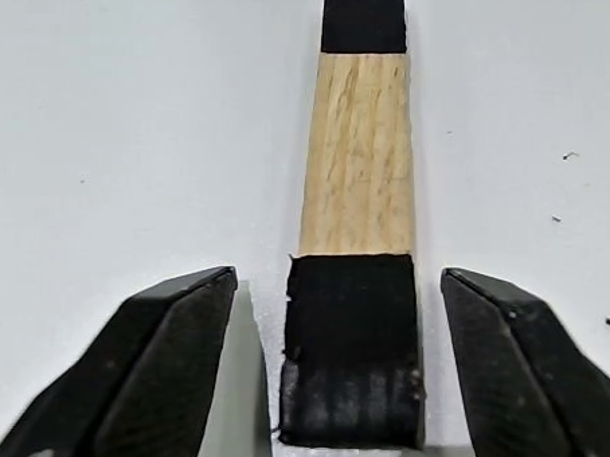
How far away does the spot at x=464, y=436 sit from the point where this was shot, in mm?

It's 75 mm away.

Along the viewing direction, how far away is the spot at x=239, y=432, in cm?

Estimated at 8.1 cm.

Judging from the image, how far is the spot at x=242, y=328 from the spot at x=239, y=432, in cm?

roughly 2.2 cm

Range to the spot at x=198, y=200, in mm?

It's about 107 mm away.

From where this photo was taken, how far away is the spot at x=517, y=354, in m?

I'd say 0.057 m.

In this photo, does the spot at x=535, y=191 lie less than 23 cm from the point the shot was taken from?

Yep

